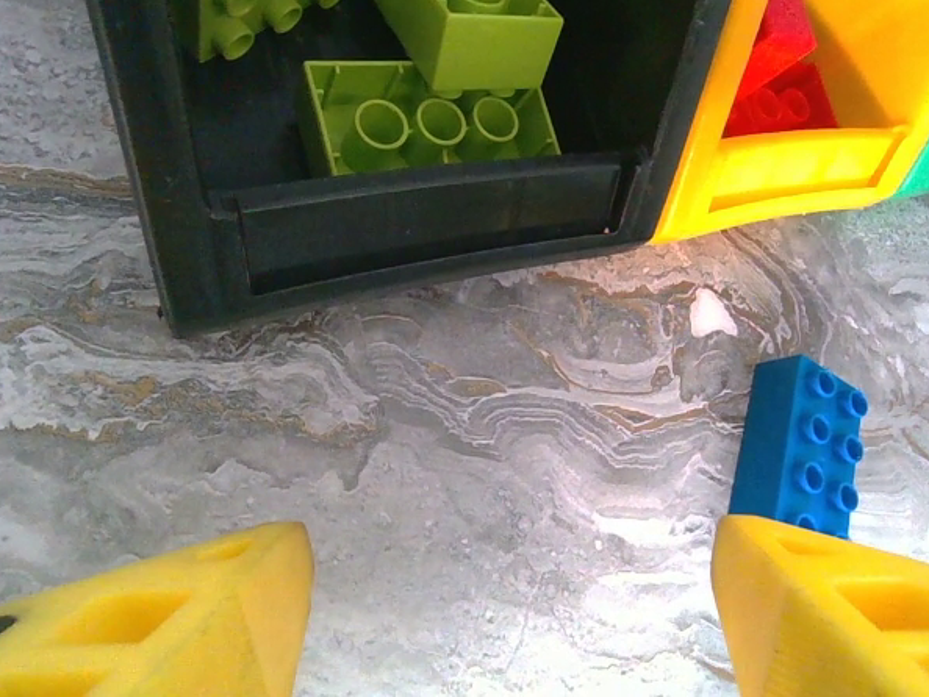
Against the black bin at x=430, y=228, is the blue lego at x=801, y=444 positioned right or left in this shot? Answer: right
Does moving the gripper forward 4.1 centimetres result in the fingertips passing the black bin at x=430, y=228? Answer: no
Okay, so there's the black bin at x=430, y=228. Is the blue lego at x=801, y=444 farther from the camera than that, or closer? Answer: farther
